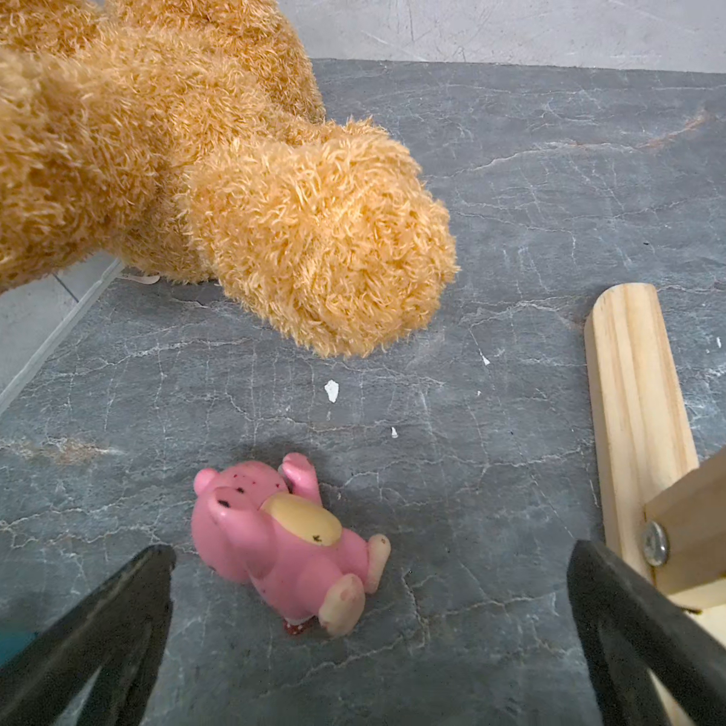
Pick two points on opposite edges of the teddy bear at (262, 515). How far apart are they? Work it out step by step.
Actual size ~ 6.5 cm
Edges: (206, 469), (365, 601)
Size in the image = sqrt((365 - 206)**2 + (601 - 469)**2) = 207 px
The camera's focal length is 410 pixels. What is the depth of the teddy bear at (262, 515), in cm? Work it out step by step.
Distance = focal length * actual size / size in the image = 410 * 6.5 / 207 = 12.9 cm
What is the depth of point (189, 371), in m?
0.196
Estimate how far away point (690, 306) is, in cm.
19.5
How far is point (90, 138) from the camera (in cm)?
12.7
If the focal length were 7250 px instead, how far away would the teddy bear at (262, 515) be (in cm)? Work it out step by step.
Distance = focal length * actual size / size in the image = 7250 * 6.5 / 207 = 227.7 cm
